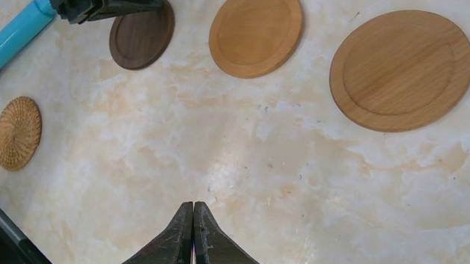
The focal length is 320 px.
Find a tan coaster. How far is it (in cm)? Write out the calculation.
Pixel: (19, 126)
Edge pixels: (6, 168), (29, 98)
Span in the image = sqrt((29 - 6)**2 + (168 - 98)**2) = 74 px
Actual span ~ 10.5 cm
Depth = focal length * actual span / span in the image = 320 * 10.5 / 74 = 45.4 cm
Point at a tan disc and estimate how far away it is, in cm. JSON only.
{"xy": [402, 67], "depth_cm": 23.0}
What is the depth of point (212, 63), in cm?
31.8
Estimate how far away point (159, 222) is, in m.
0.322
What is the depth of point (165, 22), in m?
0.349
